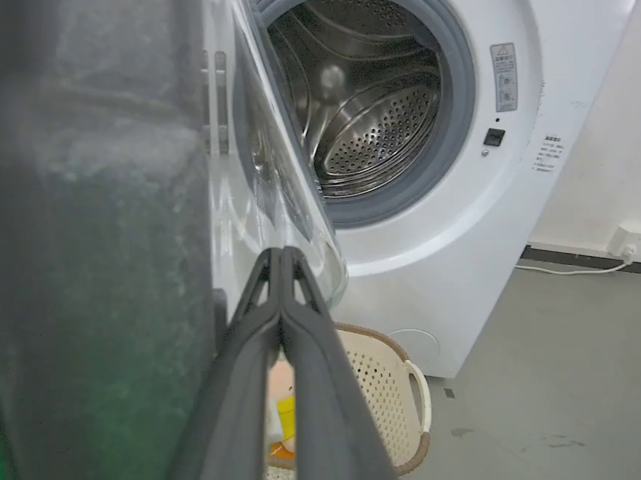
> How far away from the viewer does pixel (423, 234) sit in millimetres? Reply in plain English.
Measured from the camera, pixel (423, 234) is 568 millimeters away.
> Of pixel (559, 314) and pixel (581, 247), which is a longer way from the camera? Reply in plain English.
In this photo, of pixel (559, 314) and pixel (581, 247), the more distant one is pixel (581, 247).
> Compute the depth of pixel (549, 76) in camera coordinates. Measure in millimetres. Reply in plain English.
The scene depth at pixel (549, 76) is 438 millimeters.
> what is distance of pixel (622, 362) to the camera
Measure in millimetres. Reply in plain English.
Along the camera's viewing axis, pixel (622, 362) is 867 millimeters out.
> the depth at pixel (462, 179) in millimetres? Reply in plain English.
The distance between the lens and pixel (462, 179) is 526 millimeters.
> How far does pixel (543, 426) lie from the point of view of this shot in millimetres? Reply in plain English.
The camera is separated from pixel (543, 426) by 694 millimeters.
